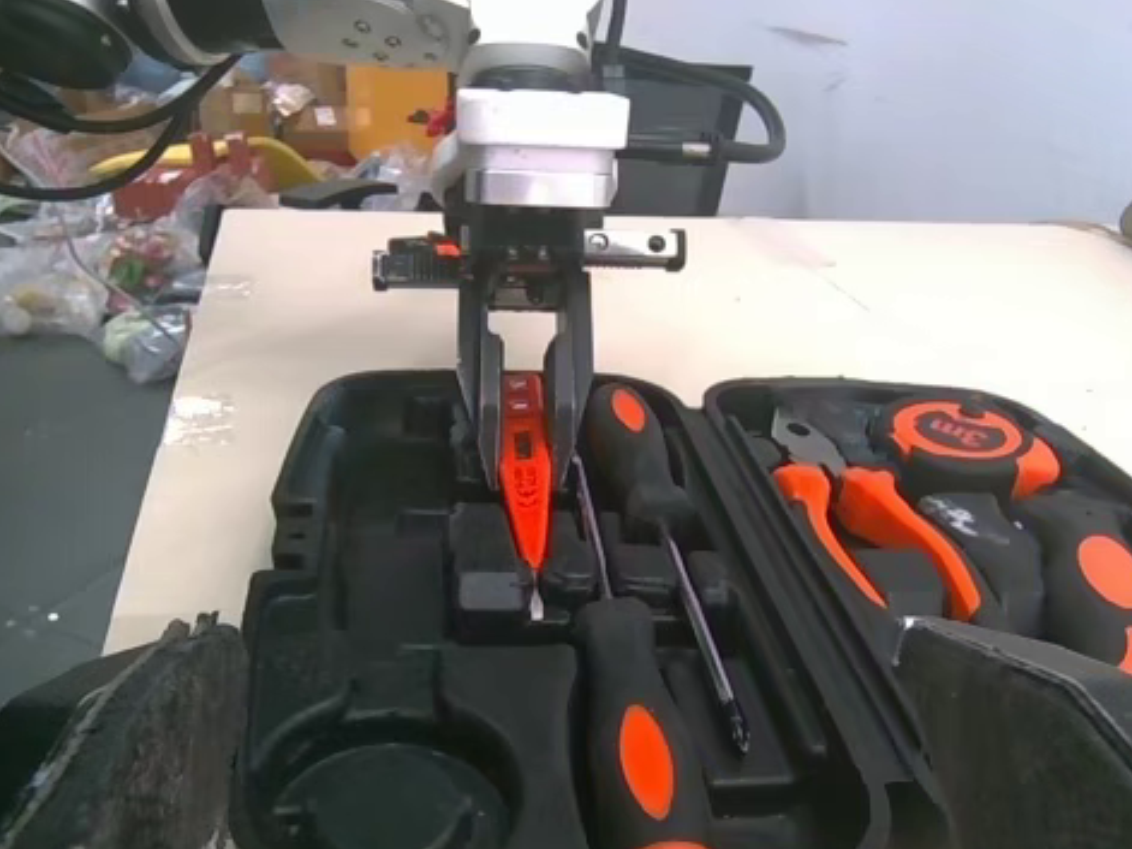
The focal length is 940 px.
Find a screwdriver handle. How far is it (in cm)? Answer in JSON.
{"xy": [645, 770], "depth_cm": 21.8}
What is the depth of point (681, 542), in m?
0.31
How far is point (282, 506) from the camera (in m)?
0.29
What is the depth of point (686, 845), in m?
0.20
